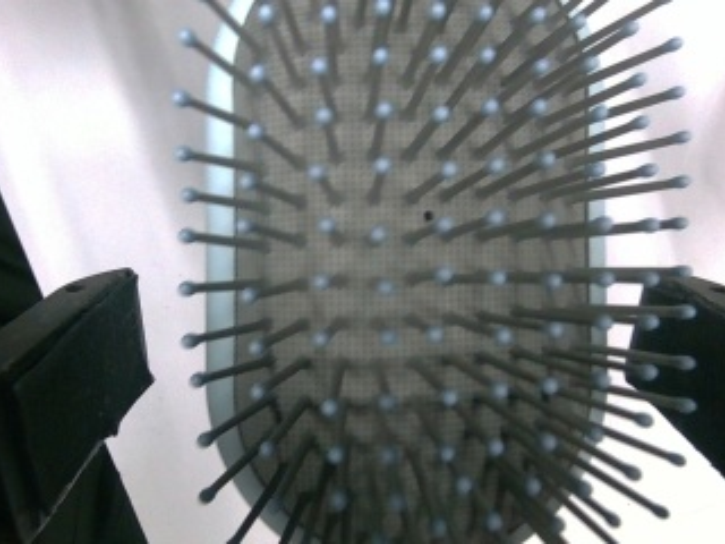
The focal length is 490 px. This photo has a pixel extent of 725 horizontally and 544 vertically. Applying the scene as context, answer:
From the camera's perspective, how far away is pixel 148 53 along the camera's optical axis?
0.175m

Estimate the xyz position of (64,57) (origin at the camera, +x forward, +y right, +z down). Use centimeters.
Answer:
(17.5, -10.9, -7.8)

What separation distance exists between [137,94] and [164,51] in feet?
0.061

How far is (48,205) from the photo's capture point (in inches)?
7.16

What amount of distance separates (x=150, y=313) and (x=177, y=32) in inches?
4.13

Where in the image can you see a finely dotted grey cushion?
[408,227]

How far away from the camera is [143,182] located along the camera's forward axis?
0.182 metres

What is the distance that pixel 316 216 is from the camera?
10.0 cm

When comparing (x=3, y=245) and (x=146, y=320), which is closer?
(x=146, y=320)

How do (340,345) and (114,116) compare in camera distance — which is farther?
(114,116)

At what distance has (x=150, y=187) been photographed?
0.596 feet

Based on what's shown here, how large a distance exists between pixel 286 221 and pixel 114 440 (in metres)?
0.152

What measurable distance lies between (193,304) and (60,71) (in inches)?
3.88

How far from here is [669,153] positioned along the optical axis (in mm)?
184

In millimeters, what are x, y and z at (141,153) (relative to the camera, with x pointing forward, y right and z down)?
(180, -82, -44)

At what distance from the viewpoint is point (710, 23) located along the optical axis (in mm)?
178

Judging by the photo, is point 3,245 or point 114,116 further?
point 3,245

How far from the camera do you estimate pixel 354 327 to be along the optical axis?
0.336 ft
